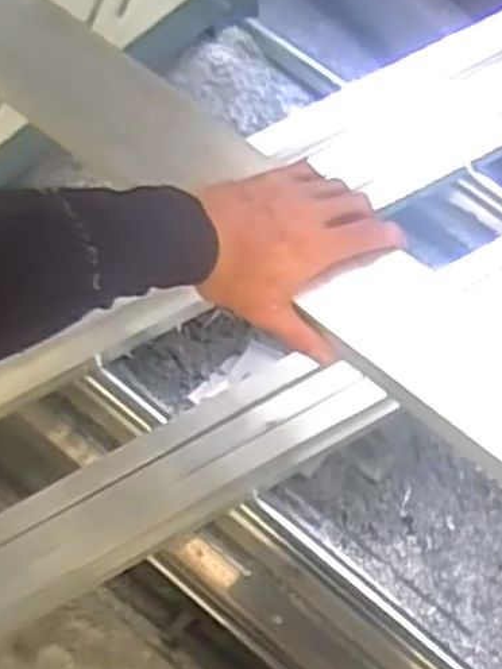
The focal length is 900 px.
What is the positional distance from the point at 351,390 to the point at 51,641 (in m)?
0.73

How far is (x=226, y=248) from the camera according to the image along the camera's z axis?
551mm

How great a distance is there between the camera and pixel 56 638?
1.30m

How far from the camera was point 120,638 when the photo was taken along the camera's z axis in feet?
4.30

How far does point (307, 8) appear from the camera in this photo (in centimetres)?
202.4

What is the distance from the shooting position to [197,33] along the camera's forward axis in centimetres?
114.0

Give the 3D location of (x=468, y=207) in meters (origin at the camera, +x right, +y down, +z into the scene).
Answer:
(0.246, -0.138, 1.034)

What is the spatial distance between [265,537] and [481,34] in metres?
0.63

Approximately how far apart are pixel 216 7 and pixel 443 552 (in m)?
0.68

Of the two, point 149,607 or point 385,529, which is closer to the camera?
point 385,529

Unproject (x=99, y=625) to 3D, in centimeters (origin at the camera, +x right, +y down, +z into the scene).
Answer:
(-23.1, 44.2, 131.7)

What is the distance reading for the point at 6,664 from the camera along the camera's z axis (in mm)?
1292

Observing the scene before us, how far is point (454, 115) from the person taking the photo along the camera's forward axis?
40.19 inches

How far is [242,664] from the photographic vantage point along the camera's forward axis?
3.489 ft

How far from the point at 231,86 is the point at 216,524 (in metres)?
0.54

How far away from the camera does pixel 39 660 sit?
4.250ft

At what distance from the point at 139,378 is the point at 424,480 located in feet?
1.05

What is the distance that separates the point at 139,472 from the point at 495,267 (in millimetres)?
415

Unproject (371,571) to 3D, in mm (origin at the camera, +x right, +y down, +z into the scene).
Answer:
(117, 231, 843)

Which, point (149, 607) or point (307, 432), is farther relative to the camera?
point (149, 607)
